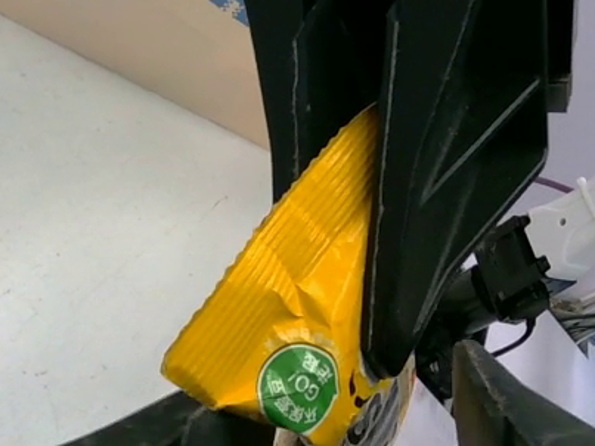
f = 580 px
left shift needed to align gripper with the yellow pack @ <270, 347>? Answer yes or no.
yes
